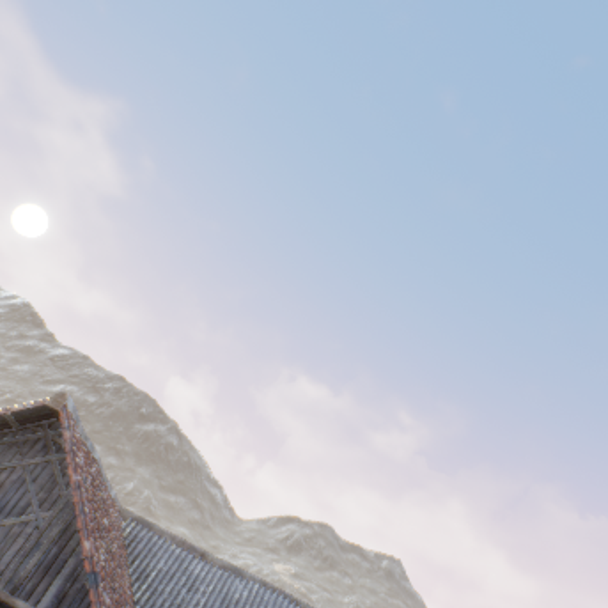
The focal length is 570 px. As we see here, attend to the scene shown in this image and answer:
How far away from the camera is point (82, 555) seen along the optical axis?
28.2ft

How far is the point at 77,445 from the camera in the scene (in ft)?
32.5

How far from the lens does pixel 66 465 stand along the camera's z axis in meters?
9.93

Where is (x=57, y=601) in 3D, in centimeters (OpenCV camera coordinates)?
(-381, 471, 875)

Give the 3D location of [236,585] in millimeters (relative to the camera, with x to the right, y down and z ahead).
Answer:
(-1819, 7899, 15279)

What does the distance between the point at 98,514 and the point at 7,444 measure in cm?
207

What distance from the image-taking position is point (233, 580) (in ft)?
50.6

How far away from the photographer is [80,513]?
8896 millimetres

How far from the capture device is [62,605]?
873 cm

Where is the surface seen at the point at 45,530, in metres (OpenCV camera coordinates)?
(-4.21, 3.79, 9.28)

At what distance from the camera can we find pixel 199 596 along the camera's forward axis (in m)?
14.5

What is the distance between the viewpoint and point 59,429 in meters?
10.2

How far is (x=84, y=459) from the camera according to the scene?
1052 centimetres
